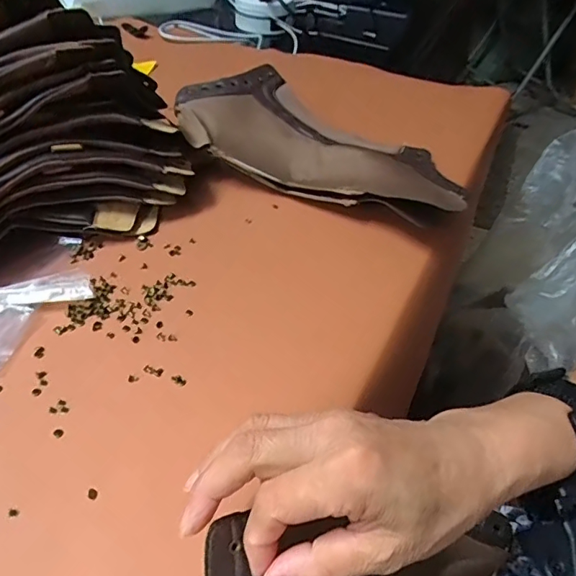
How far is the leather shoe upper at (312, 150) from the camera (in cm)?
50.5
